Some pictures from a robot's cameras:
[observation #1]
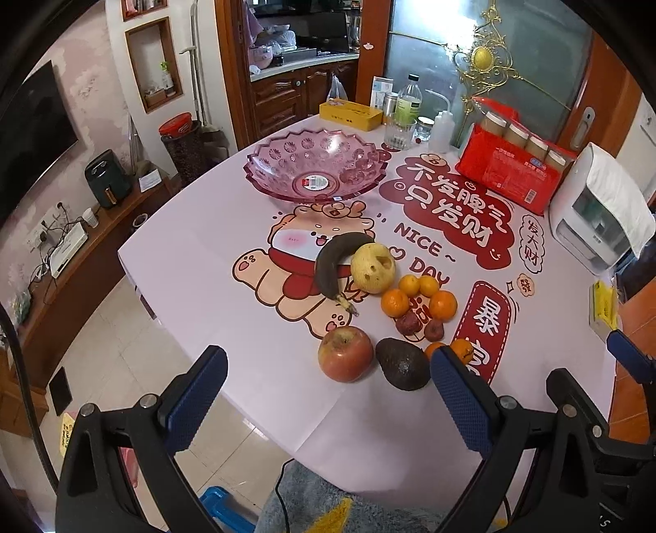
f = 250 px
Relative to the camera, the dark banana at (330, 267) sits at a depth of 36.9 centimeters.
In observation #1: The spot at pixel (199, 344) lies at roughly 32.5 centimeters from the camera.
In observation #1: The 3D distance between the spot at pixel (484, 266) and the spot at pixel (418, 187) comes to 23.2 centimeters.
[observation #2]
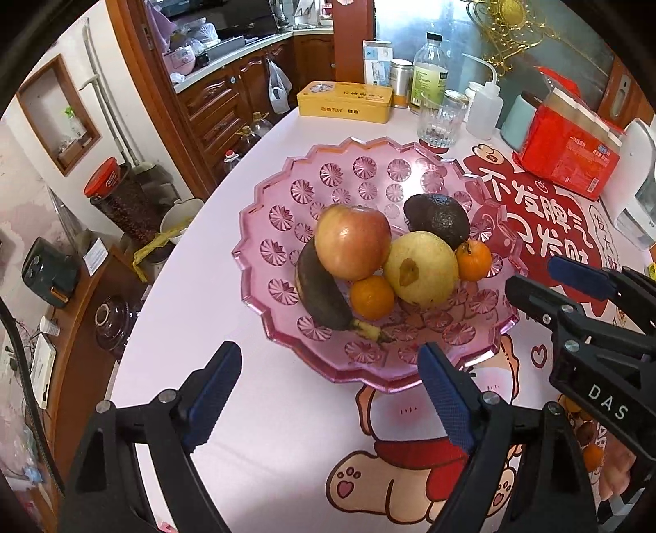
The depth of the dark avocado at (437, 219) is 22.0 centimeters.
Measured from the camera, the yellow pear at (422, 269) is 19.7 centimeters away.
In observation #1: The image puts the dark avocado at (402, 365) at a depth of 27.5 centimeters.
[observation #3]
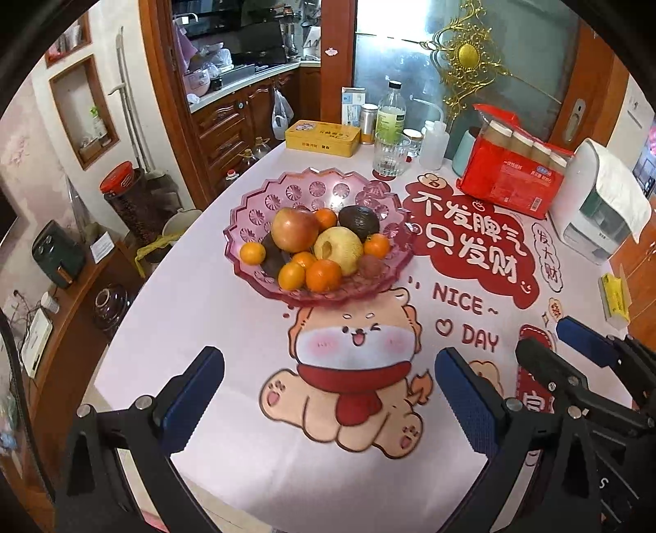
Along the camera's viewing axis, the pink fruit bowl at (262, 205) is 40.1 centimeters out.
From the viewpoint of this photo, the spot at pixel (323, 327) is 33.5 centimeters away.
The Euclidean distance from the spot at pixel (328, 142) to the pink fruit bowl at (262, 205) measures 29.0 centimeters.
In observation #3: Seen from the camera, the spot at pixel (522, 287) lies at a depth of 37.5 centimeters.
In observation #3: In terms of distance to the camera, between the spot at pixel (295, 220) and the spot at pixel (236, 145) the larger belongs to the spot at pixel (236, 145).
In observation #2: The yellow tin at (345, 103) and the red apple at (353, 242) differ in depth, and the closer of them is the red apple.
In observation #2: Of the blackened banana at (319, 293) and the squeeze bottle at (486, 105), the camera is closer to the blackened banana.
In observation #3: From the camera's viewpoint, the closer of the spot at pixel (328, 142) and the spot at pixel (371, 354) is the spot at pixel (371, 354).
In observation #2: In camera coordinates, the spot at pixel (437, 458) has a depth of 17.5 centimeters.
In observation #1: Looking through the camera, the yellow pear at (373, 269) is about 33.2 centimeters away.
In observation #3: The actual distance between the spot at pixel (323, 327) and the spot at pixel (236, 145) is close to 150.4 centimeters.
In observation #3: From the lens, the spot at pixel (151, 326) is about 32.4 centimeters away.
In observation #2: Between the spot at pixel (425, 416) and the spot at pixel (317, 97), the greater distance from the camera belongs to the spot at pixel (317, 97).
